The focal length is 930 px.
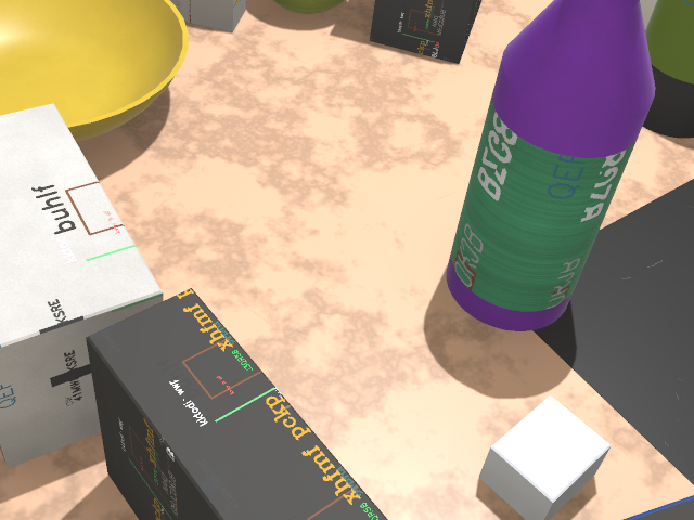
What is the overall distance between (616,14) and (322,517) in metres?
0.209

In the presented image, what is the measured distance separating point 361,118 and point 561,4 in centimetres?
21.1

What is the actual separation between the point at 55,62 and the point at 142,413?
32.0cm

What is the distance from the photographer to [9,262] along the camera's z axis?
0.349 metres

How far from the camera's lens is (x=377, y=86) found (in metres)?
0.573

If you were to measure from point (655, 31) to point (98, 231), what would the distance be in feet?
1.151

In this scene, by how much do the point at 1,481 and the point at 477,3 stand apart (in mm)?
418

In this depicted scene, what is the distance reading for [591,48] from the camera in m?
0.346

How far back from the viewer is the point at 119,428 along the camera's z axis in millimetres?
326

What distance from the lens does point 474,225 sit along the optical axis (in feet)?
1.383

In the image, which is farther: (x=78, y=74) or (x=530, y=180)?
(x=78, y=74)

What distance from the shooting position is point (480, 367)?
1.413ft

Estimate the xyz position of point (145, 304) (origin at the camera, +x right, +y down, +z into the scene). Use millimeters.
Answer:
(-74, 17, 347)

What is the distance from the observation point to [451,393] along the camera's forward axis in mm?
419

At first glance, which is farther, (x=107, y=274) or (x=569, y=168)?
(x=569, y=168)

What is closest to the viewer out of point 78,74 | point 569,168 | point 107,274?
point 107,274

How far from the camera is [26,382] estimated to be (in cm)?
34.3

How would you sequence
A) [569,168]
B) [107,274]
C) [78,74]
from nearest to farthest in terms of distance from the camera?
[107,274]
[569,168]
[78,74]

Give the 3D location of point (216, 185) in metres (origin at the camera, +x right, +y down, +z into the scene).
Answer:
(-0.069, -0.039, 0.497)

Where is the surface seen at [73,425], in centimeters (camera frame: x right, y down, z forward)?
(-10.8, 6.6, 37.4)

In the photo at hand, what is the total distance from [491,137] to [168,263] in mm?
170

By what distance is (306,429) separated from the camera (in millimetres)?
295
